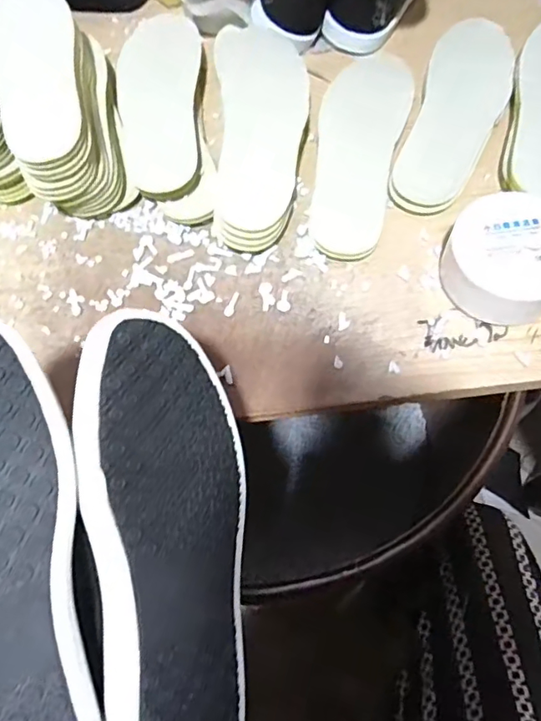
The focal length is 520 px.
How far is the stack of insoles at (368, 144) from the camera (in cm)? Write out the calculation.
Edge pixels: (378, 53), (330, 257)
True size ~ 20.8 cm
Size in the image = sqrt((378 - 330)**2 + (257 - 53)**2) = 210 px
Distance from the camera = focal length * true size / size in the image = 520 * 20.8 / 210 = 51.5 cm
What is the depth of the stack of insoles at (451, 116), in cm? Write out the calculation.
Edge pixels: (488, 19), (421, 215)
True size ~ 21.1 cm
Size in the image = sqrt((488 - 421)**2 + (215 - 19)**2) = 207 px
Distance from the camera = focal length * true size / size in the image = 520 * 21.1 / 207 = 53.0 cm
